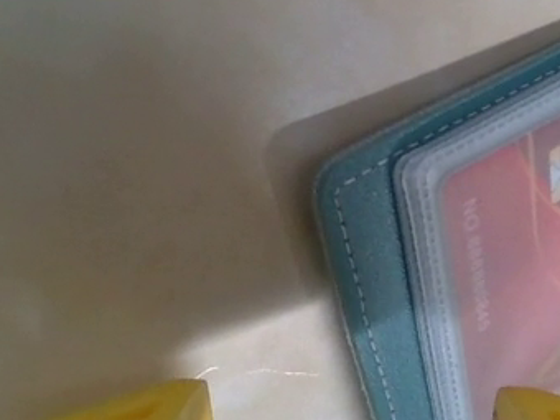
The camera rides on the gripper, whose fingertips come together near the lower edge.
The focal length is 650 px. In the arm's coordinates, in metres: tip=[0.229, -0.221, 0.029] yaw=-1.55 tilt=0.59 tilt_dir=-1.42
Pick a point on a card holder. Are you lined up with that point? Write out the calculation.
Card holder: pixel (356, 205)
Going straight down, the gripper lands at: (295, 351)
Gap right in the image ~ 0.006 m
Gap up in the image ~ 0.028 m
Image right, in the arm's axes = (cos(yaw), sin(yaw)) = (cos(-1.55), sin(-1.55)) = (0.021, -1.000)
Image up, in the arm's axes = (-sin(yaw), cos(yaw)) = (1.000, 0.021)
Move = gap right * image right + gap up * image up = 0.006 * (0.021, -1.000) + 0.028 * (1.000, 0.021) = (0.028, -0.005) m
New position = tip + move = (0.229, -0.221) + (0.028, -0.005) = (0.257, -0.226) m
Length of the move = sqrt(0.028**2 + (-0.005)**2) = 0.028 m
Lined up (within 0.02 m)? 0.028 >= 0.02, so no
